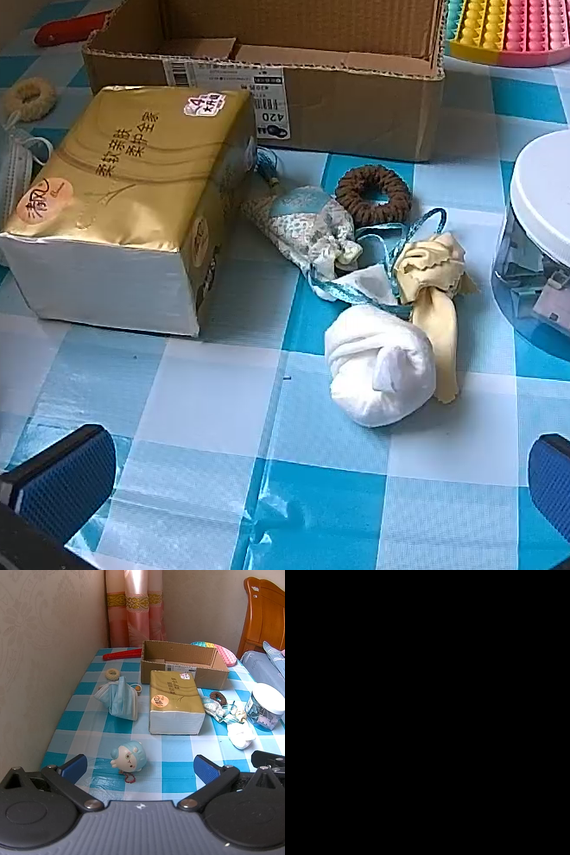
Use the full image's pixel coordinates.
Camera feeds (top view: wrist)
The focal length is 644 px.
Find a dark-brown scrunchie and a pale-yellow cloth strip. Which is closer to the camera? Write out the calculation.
Dark-brown scrunchie: at (373, 196), depth: about 37.6 cm
Pale-yellow cloth strip: at (438, 291), depth: about 30.0 cm
Depths: 30.0 < 37.6
Closer: pale-yellow cloth strip
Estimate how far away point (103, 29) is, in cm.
38.7
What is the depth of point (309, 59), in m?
0.477
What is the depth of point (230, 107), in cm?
33.5
